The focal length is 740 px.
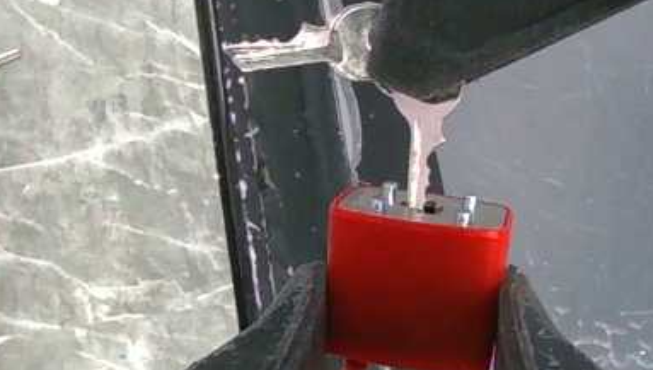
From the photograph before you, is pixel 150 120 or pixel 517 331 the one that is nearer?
pixel 517 331

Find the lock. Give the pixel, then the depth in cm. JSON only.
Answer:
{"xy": [416, 273], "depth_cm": 13.1}

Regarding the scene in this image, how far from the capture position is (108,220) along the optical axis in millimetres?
388

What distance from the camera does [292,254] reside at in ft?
1.327

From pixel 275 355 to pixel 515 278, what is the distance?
0.173 feet

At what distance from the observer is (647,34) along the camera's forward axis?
513mm

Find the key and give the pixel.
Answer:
(418,142)

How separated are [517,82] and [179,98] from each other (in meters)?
0.210

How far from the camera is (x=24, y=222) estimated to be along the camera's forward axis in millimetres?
379

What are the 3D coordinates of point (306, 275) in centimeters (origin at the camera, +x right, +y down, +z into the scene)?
(-0.3, 1.7, 13.7)

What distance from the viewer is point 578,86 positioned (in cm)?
48.3

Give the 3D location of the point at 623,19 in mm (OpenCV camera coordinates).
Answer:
(215, -121, 510)

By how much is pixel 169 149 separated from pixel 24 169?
0.221 ft

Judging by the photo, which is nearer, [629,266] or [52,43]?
[52,43]

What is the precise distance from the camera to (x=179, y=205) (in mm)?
399

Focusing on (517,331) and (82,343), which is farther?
(82,343)

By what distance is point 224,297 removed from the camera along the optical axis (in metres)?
0.391

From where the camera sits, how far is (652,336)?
0.444 meters

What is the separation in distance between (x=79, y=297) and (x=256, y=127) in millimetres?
125
